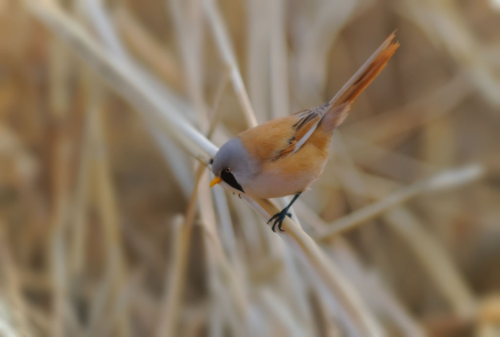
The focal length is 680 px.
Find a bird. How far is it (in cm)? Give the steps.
Location: (292, 143)
Opposite edges: (230, 191), (398, 45)
Size in pixels = √((398 - 230)² + (191 - 45)²) = 223 px
Physical size ≈ 13.0 cm
Distance from the camera = focal length · physical size / size in pixels = 680 · 13.0 / 223 = 39.6 cm
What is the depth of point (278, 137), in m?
0.41
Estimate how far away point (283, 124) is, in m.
0.41
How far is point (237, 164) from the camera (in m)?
0.39
